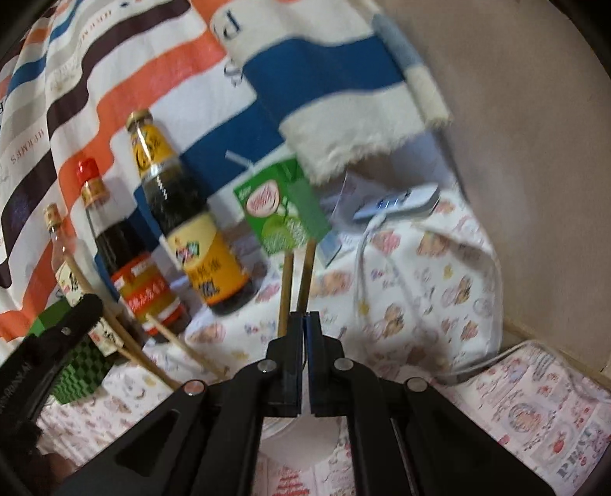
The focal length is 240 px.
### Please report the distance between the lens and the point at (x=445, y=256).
22.7 centimetres

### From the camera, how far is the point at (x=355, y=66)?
16.6 centimetres

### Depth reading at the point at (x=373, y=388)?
6.3 centimetres

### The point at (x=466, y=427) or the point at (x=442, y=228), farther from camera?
the point at (x=442, y=228)

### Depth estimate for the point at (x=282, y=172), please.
20.2 centimetres

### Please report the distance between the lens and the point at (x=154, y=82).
18.9 centimetres

